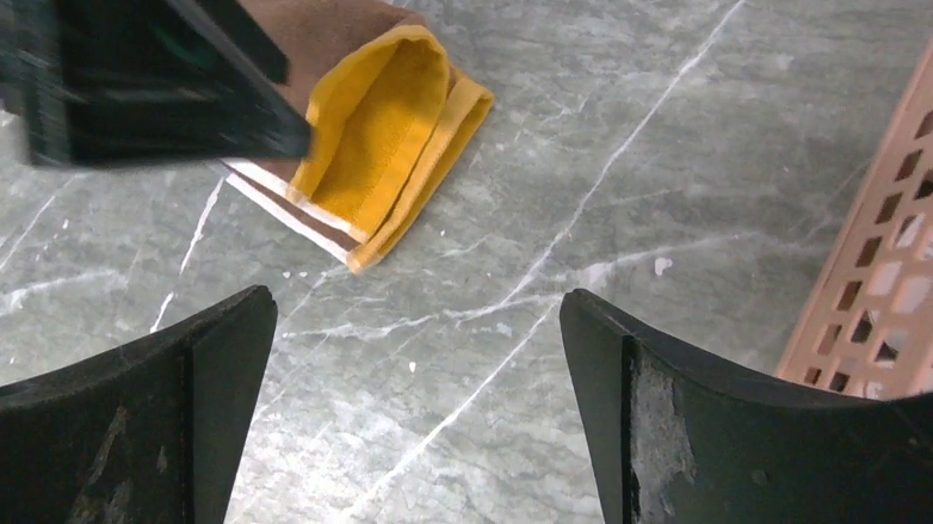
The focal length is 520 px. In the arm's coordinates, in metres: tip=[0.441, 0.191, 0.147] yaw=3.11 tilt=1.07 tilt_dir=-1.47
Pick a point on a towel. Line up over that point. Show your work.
Towel: at (394, 106)
Spot straight below the gripper: (483, 314)
Offset right in the image ≈ -0.041 m
Offset up in the image ≈ 0.109 m
Image right, in the arm's axes = (cos(yaw), sin(yaw)) = (cos(3.11), sin(3.11)) = (-1.000, 0.032)
Image up, in the arm's axes = (-sin(yaw), cos(yaw)) = (-0.032, -1.000)
Move = offset right × image right + offset up × image up = -0.041 × (-1.000, 0.032) + 0.109 × (-0.032, -1.000) = (0.038, -0.110) m
Goal = tip + move = (0.441, 0.191) + (0.038, -0.110) = (0.479, 0.081) m
Length of the move = √(0.038² + (-0.110)²) = 0.116 m
Lined up to begin with (within 0.02 m)? 0.116 ≥ 0.02, so no
